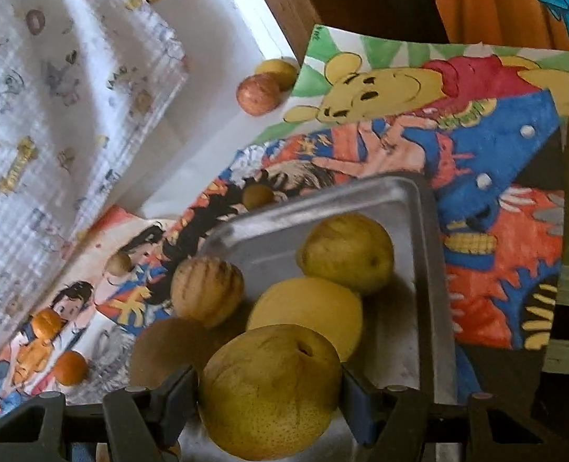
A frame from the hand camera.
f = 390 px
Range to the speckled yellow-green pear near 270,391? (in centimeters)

10.8 cm

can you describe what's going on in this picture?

a dark gripper is reaching in from the bottom, with a round yellowish fruit right by its jaws. behind it, a gray tray holds more roundish fruit and sits on a brightly patterned cloth. a few smaller round things are scattered around outside the tray.

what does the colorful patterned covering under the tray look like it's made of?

printed fabric

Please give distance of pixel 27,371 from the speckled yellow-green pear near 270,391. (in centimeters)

39.2 cm

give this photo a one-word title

fruit

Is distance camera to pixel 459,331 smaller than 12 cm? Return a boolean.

False

